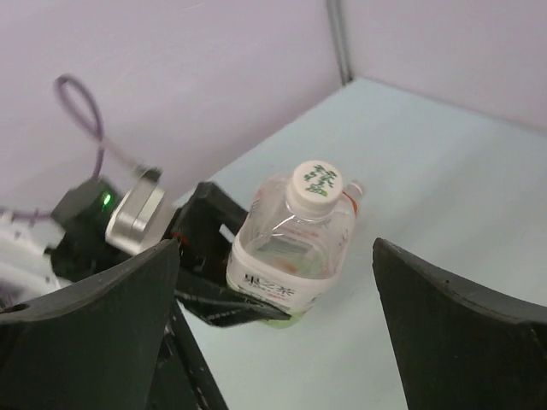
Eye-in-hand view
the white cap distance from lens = 7 inches
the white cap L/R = Right
